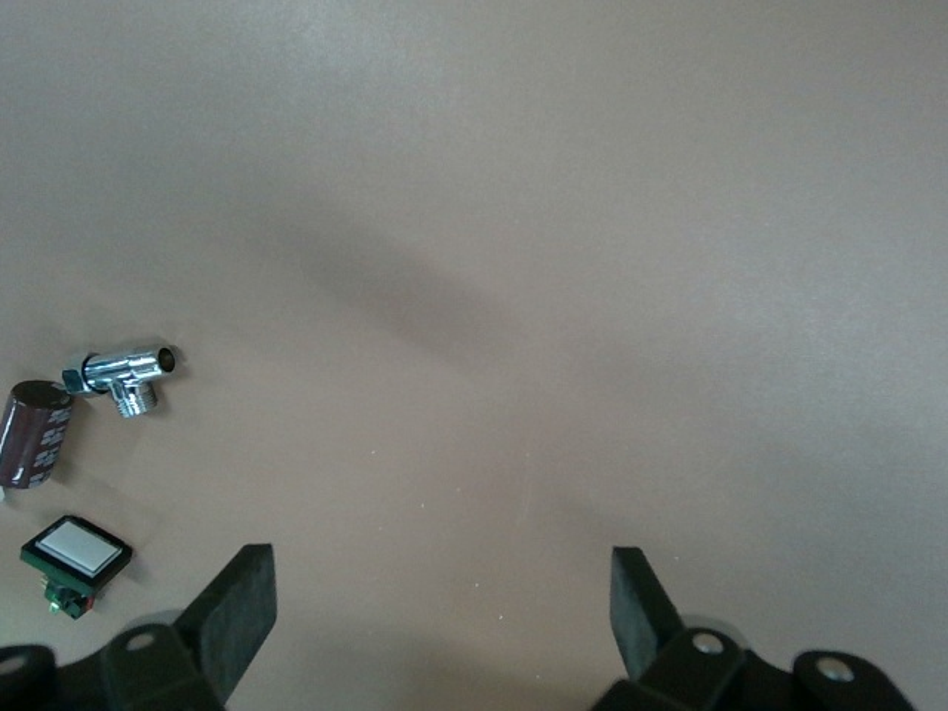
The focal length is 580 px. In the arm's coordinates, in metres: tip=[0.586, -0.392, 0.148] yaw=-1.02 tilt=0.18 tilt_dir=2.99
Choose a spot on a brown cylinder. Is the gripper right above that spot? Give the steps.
Brown cylinder: at (37, 411)
Spot straight below the gripper: (493, 412)
Error right in the picture ≈ -0.261 m
Error up in the picture ≈ 0.002 m
Picture right, in the arm's axes = (cos(yaw), sin(yaw)) = (cos(-1.02), sin(-1.02)) = (0.523, -0.852)
Picture up, in the arm's axes = (-sin(yaw), cos(yaw)) = (0.852, 0.523)
Move = error right · picture right + error up · picture up = -0.261 · (0.523, -0.852) + 0.002 · (0.852, 0.523) = (-0.135, 0.223) m
Goal = tip + move = (0.586, -0.392) + (-0.135, 0.223) = (0.451, -0.169) m
Distance to move = √((-0.135)² + 0.223²) = 0.261 m
Lined up (within 0.02 m)? 0.261 ≥ 0.02, so no
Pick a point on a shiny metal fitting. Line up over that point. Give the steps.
Shiny metal fitting: at (126, 374)
Spot straight below the gripper: (493, 412)
Error right in the picture ≈ -0.201 m
Error up in the picture ≈ 0.024 m
Picture right, in the arm's axes = (cos(yaw), sin(yaw)) = (cos(-1.02), sin(-1.02)) = (0.523, -0.852)
Picture up, in the arm's axes = (-sin(yaw), cos(yaw)) = (0.852, 0.523)
Move = error right · picture right + error up · picture up = -0.201 · (0.523, -0.852) + 0.024 · (0.852, 0.523) = (-0.085, 0.184) m
Goal = tip + move = (0.586, -0.392) + (-0.085, 0.184) = (0.501, -0.208) m
Distance to move = √((-0.085)² + 0.184²) = 0.203 m
Lined up before moving (within 0.02 m)? 0.203 ≥ 0.02, so no
